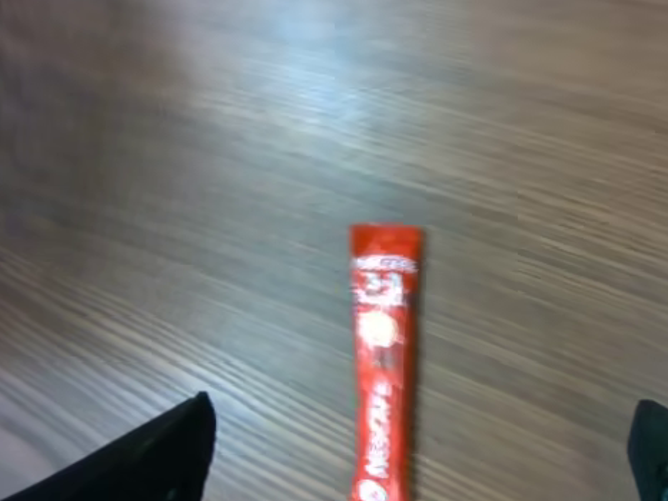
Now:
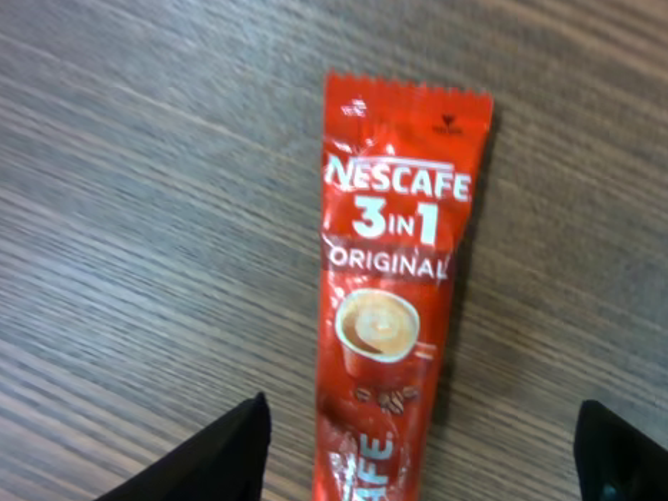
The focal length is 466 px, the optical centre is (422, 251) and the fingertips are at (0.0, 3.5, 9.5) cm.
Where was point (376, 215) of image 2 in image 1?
[375, 280]
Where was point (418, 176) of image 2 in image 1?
[392, 262]
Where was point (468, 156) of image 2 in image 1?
[411, 252]
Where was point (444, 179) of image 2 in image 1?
[402, 263]
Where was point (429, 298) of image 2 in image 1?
[401, 315]
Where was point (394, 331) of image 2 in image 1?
[386, 331]
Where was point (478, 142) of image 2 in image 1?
[415, 246]
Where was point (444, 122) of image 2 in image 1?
[399, 239]
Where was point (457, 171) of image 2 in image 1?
[407, 258]
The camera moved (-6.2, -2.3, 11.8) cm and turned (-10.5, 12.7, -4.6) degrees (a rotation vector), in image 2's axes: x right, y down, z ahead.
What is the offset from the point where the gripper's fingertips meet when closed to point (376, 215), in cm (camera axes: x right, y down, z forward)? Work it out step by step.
Match in image 1: (375, 280)
Lens distortion: small
With the camera's turn undone = (375, 280) rotated by (10.5, -12.7, 4.6) degrees = (267, 185)
Shift in x = 267 - 376 = -109 px
Pixels from centre = 267 - 422 = -155 px
Depth = (focal length * move right - pixels from centre * move ahead) / shift = (466 * (-6.2) - (-155) * 11.8) / (-109) = (-2889.2 - (-1829)) / (-109) = -1060.2 / (-109) = 9.7 cm
Right of the camera = (x - centre x) * depth / focal length = (376 - 422) * 9.7 / 466 = -1.0 cm
Down from the camera = (y - centre y) * depth / focal length = (215 - 251) * 9.7 / 466 = -0.7 cm
From the fingertips = (right, down, depth) - fingertips = (-1.0, -0.7, 9.7) - (0.0, 3.5, 9.5) = (-1.0, -4.2, 0.2) cm
If I closed now, would that point be between the fingertips? no
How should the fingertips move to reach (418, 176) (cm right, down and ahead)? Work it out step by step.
Match in image 1: (392, 262)
Lens distortion: small
With the camera's turn undone = (392, 262) rotated by (10.5, -12.7, 4.6) degrees = (286, 167)
Shift in x = 286 - 418 = -132 px
Pixels from centre = 286 - 422 = -136 px
Depth = (focal length * move right - pixels from centre * move ahead) / shift = (466 * (-6.2) - (-136) * 11.8) / (-132) = (-2889.2 - (-1604.8)) / (-132) = -1284.4 / (-132) = 9.7 cm
Right of the camera = (x - centre x) * depth / focal length = (418 - 422) * 9.7 / 466 = -0.1 cm
Down from the camera = (y - centre y) * depth / focal length = (176 - 251) * 9.7 / 466 = -1.6 cm
From the fingertips = (right, down, depth) - fingertips = (-0.1, -1.6, 9.7) - (0.0, 3.5, 9.5) = (-0.1, -5.1, 0.2) cm
If I closed now, would that point be between the fingertips? no
